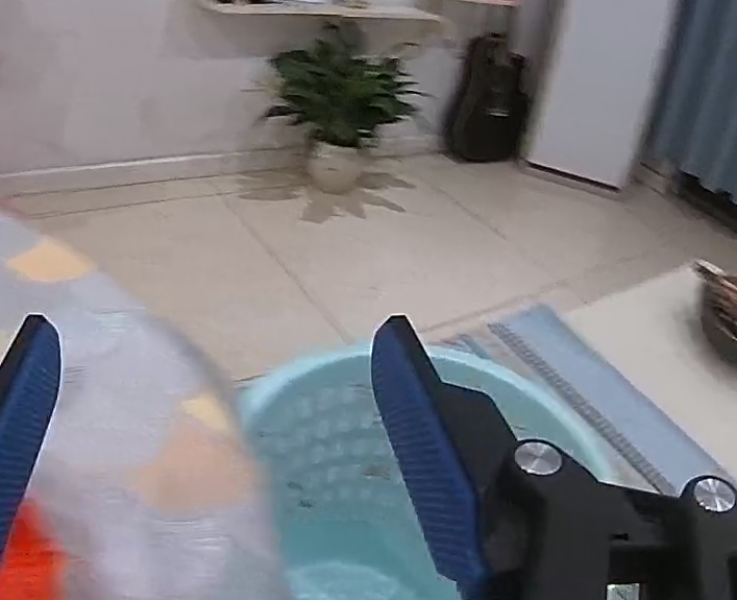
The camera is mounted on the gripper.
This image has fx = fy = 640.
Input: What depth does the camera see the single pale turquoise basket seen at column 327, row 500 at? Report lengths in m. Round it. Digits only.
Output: 0.5
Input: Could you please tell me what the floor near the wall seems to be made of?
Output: It seems to be made of large, pale beige tiles.
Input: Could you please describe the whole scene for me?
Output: This is an indoor room seen past a gripper with blue-padded fingers, with an open light turquoise basket below and a blurry, patterned, rounded surface on the left. A blue and cream rug lies on the tiled floor to the right. Along the far wall are a potted plant, a dark guitar-shaped object and a tall white panel, with blue curtains at the right edge.
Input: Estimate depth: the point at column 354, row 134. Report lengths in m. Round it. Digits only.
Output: 1.9
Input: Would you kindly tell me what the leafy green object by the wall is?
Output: It is a potted plant in a pale pot.
